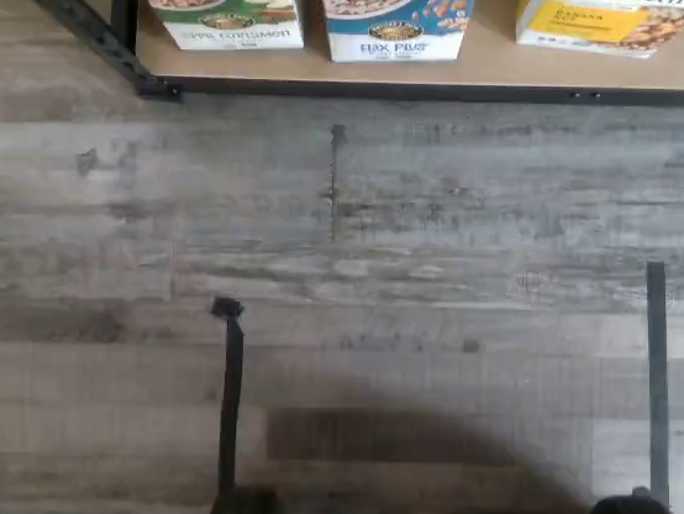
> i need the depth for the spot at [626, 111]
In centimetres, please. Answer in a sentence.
The spot at [626, 111] sits about 81.3 centimetres away.
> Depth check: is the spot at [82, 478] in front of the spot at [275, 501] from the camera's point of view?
No.
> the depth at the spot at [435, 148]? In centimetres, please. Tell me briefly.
Around 82.3 centimetres.
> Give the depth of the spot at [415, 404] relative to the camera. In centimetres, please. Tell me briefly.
Approximately 81.4 centimetres.
